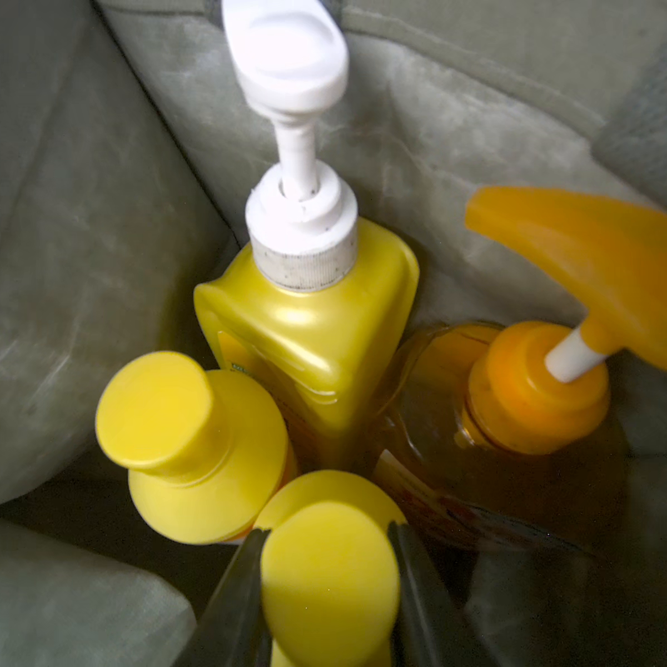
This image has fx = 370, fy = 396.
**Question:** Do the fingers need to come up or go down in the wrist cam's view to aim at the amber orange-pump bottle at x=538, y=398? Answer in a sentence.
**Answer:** It has to go up to point at the amber orange-pump bottle at x=538, y=398.

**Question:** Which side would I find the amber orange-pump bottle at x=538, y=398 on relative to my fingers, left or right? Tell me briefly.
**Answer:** Should be right.

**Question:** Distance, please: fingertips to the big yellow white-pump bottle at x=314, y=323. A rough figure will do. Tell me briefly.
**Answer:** About 2 inches from the big yellow white-pump bottle at x=314, y=323.

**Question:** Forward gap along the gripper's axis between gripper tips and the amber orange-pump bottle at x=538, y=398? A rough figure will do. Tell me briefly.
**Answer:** Approx. 1 inch.

